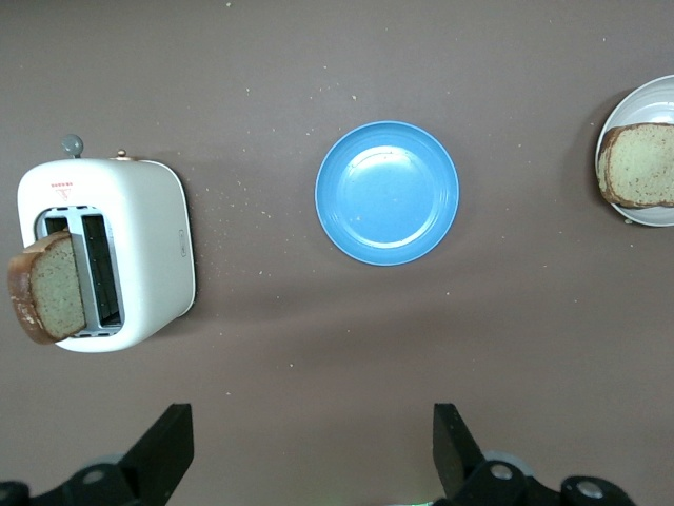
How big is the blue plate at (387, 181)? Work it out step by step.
True span ≈ 19.8 cm
Opposite edges: (335, 244), (437, 142)
Span in the image = √((437 - 335)² + (244 - 142)²) = 144 px
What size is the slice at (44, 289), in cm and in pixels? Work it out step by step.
True span ≈ 10.2 cm
Opposite edges: (36, 243), (54, 341)
Span in the image = √((54 - 36)² + (341 - 243)²) = 100 px
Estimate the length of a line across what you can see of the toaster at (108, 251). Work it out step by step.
True span ≈ 21.2 cm
Opposite edges: (95, 160), (122, 348)
Span in the image = √((122 - 95)² + (348 - 160)²) = 190 px
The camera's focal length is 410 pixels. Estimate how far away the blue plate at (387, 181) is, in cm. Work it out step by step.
Depth = focal length × true span / span in the image = 410 × 19.8 / 144 = 56.4 cm
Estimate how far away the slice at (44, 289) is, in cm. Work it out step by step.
Depth = focal length × true span / span in the image = 410 × 10.2 / 100 = 41.8 cm
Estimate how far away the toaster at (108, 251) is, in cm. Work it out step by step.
Depth = focal length × true span / span in the image = 410 × 21.2 / 190 = 45.7 cm
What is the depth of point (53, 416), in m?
0.669
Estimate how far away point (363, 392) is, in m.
0.647
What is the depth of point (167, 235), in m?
0.524
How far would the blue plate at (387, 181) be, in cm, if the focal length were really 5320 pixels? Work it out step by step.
Depth = focal length × true span / span in the image = 5320 × 19.8 / 144 = 731.5 cm
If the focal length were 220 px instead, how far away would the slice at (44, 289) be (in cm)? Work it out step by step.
Depth = focal length × true span / span in the image = 220 × 10.2 / 100 = 22.4 cm
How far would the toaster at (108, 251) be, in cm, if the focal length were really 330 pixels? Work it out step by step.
Depth = focal length × true span / span in the image = 330 × 21.2 / 190 = 36.8 cm
